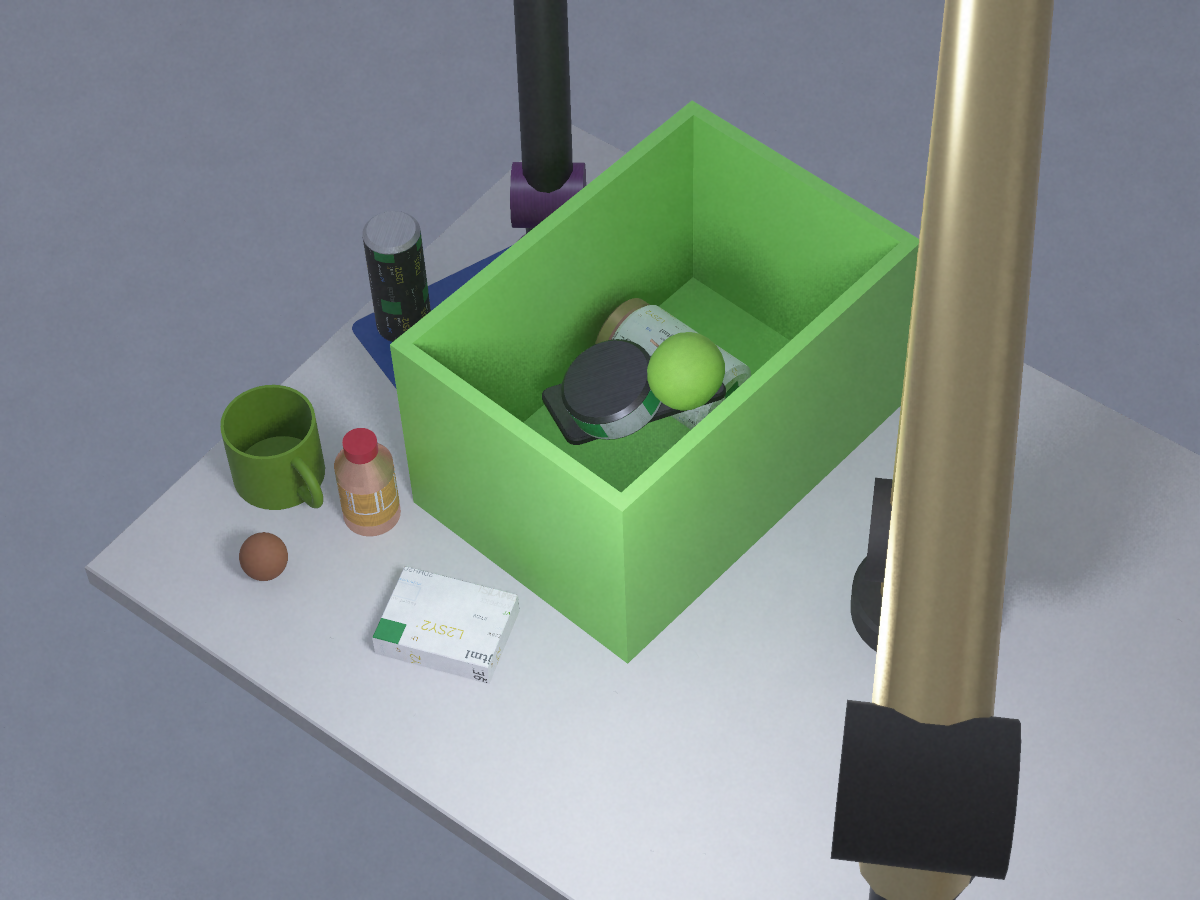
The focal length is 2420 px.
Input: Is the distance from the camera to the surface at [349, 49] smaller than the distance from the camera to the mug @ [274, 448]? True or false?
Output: false
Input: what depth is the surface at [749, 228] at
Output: approximately 2.21 m
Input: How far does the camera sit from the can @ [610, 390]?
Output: approximately 2.07 m
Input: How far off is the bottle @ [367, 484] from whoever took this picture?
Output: approximately 2.10 m
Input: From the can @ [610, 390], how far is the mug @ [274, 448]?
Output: approximately 0.35 m
